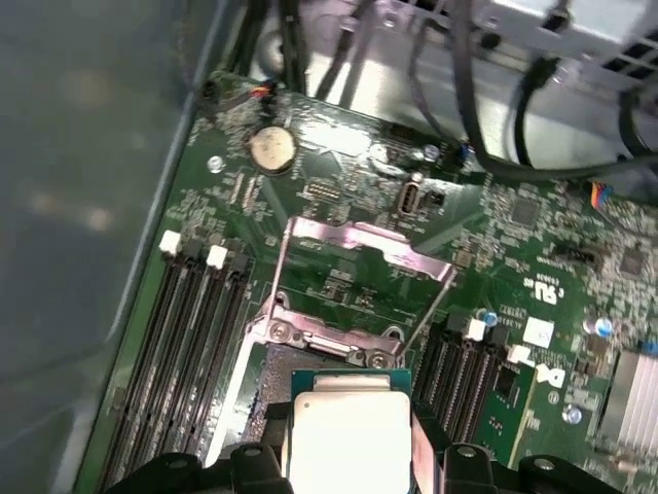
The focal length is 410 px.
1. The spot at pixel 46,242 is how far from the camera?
118 mm or so.
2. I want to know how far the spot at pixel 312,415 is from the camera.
It's about 144 mm away.
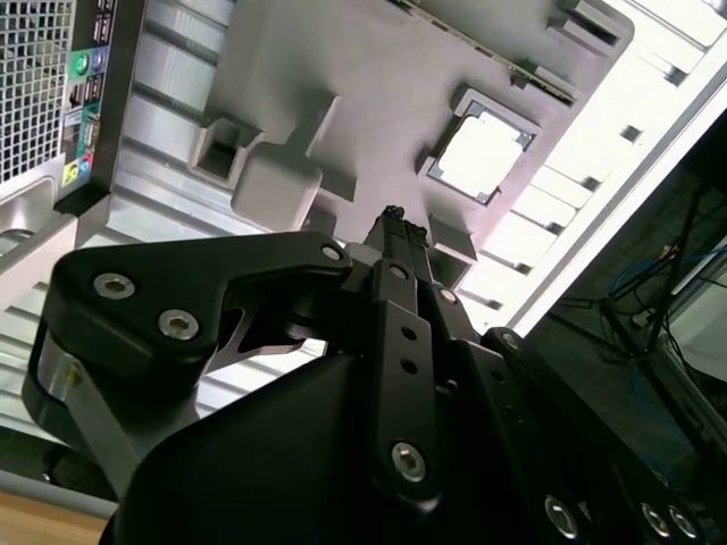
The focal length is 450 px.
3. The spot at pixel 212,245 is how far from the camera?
95 mm or so.
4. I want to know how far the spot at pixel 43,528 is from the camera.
It's about 786 mm away.
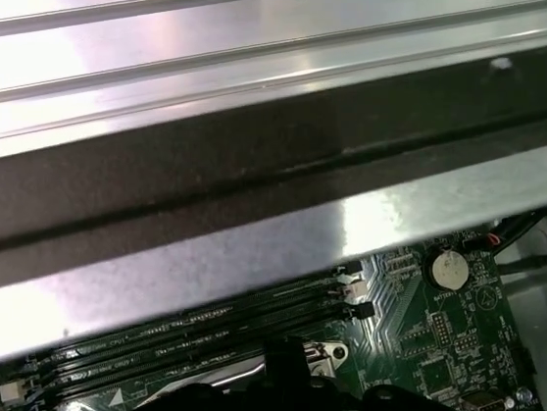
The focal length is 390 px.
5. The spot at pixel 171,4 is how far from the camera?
219 mm or so.
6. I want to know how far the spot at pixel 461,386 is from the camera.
It's about 196 mm away.
